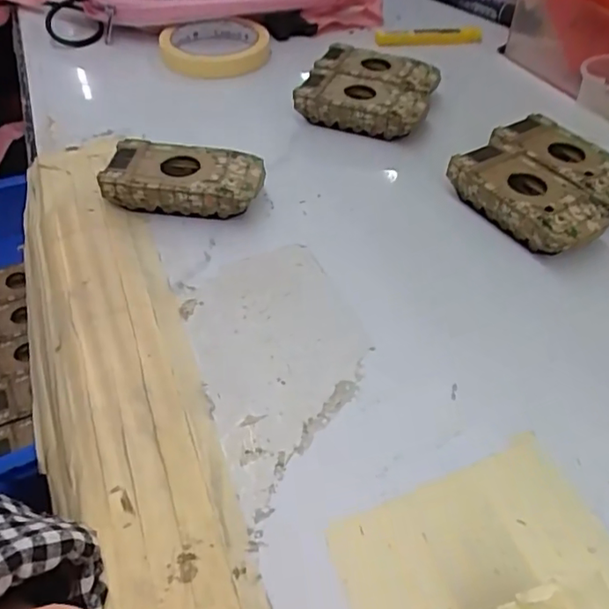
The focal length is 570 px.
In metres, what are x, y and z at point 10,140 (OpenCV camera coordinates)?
(-0.393, -0.219, 0.762)

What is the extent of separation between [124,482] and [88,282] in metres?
0.121

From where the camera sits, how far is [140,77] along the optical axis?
0.541 meters

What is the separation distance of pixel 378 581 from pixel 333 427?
0.224ft

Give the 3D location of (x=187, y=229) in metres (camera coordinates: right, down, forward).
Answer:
(-0.073, -0.047, 0.358)

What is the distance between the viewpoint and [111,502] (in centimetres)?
23.4

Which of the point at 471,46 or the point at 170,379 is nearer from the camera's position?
the point at 170,379

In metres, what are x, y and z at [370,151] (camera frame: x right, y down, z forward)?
(0.049, -0.112, 0.420)

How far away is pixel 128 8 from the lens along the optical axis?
1.691 feet

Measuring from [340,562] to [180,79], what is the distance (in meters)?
0.441

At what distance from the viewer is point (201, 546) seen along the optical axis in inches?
8.81

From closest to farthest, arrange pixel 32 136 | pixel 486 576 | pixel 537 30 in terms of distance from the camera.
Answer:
1. pixel 486 576
2. pixel 32 136
3. pixel 537 30

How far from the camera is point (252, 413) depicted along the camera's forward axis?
0.871ft

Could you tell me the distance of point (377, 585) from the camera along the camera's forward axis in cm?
21.7

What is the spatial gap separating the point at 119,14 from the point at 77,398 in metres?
0.428

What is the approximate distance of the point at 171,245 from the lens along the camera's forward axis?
0.350 metres

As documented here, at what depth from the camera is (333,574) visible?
220mm

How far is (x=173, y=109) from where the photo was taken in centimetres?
57.7

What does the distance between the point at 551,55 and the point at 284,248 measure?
1.188 feet

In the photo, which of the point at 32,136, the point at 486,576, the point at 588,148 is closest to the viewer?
the point at 486,576

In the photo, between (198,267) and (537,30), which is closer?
(198,267)

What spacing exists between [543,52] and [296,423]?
1.499 feet

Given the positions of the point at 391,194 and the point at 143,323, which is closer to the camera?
the point at 143,323
